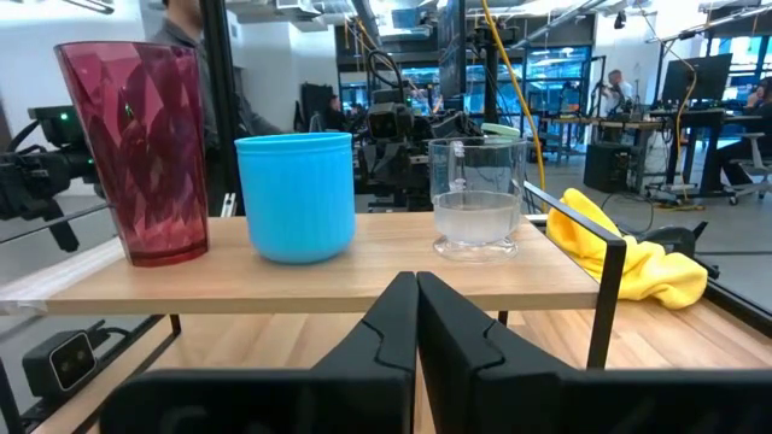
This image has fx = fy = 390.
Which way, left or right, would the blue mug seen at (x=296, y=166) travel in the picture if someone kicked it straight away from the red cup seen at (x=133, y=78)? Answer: Right.
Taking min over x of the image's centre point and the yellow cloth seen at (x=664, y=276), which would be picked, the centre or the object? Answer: The centre.
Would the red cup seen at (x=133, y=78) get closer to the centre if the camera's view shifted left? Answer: Yes.
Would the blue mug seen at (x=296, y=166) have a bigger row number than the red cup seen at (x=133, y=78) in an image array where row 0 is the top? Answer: Yes.
